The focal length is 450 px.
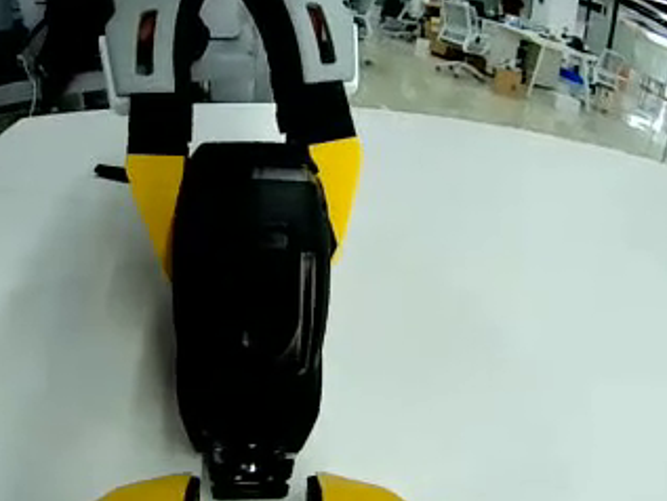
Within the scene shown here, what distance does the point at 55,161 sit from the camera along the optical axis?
0.31m

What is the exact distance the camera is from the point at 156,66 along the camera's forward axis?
0.14 m

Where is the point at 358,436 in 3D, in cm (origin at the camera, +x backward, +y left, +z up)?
(-15.6, -1.1, -6.9)

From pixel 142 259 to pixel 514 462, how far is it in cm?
20.5

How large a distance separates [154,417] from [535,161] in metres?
0.42

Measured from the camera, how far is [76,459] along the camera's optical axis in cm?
12.6

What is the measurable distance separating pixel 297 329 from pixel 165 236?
0.06 metres

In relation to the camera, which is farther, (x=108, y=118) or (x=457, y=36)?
(x=457, y=36)

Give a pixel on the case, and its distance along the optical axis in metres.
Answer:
(251, 274), 0.115 metres

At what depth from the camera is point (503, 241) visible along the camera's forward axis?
0.930 ft

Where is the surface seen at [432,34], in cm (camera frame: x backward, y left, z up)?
(-467.2, -123.3, 247.7)

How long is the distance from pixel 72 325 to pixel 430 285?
181 mm

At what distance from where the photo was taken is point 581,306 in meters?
0.24

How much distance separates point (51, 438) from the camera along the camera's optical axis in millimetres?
129

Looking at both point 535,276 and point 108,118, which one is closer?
point 535,276

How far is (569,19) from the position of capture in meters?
4.59

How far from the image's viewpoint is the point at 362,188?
1.038ft

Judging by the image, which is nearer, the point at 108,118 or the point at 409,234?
the point at 409,234
